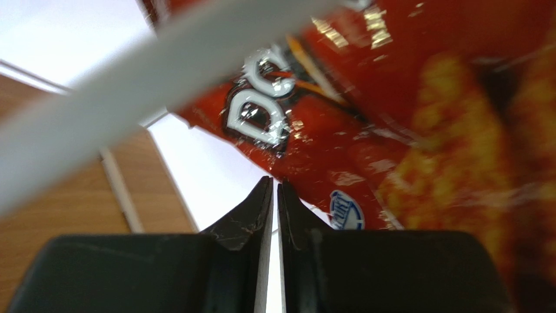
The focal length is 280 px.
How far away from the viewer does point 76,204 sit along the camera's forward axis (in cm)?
20.0

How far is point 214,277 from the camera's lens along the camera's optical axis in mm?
44

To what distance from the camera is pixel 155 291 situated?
3.1 centimetres

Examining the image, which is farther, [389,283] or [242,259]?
[242,259]

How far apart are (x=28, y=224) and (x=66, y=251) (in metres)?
0.17

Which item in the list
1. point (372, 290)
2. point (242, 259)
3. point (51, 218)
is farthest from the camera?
point (51, 218)

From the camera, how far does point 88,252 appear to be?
3.3cm

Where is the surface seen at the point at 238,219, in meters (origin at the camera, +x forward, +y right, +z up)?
(0.092, -0.012, -0.021)

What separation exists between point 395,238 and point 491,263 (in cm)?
1.1

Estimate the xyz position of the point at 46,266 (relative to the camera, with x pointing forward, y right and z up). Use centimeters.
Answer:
(3.2, -2.7, -1.3)

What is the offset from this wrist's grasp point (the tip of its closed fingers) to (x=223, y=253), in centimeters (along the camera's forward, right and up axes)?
(-10.8, -0.7, 0.2)

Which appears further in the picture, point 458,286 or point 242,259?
point 242,259

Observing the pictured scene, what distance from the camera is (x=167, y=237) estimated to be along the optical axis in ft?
0.12

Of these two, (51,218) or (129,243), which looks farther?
(51,218)

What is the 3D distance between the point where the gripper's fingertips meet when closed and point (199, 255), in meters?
0.12

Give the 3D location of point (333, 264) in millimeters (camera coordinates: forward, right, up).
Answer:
(33, 7, -13)

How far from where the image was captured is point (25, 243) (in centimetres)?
15.2

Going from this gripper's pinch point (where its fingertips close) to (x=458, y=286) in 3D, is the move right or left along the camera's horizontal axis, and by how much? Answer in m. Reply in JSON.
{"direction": "right", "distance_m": 0.021}

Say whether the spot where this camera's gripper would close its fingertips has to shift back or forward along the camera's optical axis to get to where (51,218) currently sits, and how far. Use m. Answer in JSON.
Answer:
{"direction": "forward", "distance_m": 0.026}

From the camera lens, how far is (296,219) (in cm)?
9.3

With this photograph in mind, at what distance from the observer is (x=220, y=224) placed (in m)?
0.09

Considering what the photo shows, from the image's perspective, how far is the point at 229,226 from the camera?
0.283 feet

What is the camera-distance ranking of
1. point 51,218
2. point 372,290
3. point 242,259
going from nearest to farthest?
point 372,290, point 242,259, point 51,218

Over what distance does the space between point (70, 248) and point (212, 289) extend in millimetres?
20
